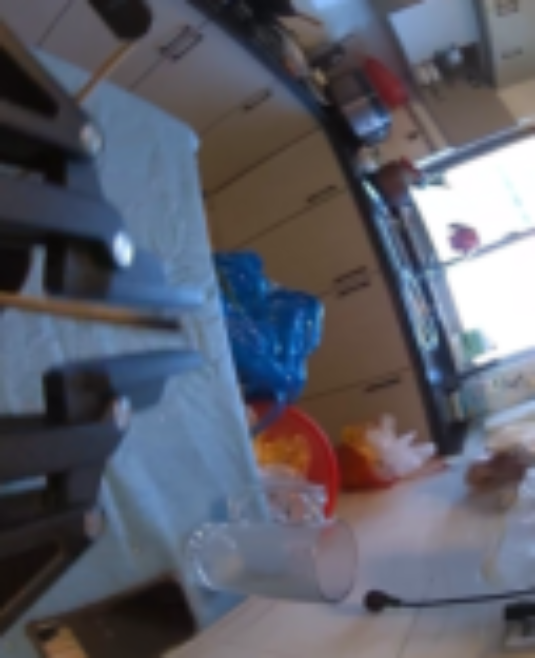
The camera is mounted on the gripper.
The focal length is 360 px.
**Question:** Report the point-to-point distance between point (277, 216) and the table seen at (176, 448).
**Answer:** Close to 51.8 inches.

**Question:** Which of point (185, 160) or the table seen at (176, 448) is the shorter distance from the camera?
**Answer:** The table seen at (176, 448) is the nearer one.

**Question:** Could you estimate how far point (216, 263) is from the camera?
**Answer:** Depth: 29.6 inches.

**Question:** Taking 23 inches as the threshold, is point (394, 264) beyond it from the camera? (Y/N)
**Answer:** Y

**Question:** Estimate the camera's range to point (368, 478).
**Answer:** Depth: 39.2 inches.

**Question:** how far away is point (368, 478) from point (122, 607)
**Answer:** Estimated: 35.9 inches.

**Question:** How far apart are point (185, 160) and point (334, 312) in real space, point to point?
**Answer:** Somewhere around 36.9 inches.

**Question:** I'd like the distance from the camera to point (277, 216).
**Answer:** Roughly 59.4 inches from the viewpoint.

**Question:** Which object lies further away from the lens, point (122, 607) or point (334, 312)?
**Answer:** Point (334, 312) is farther.

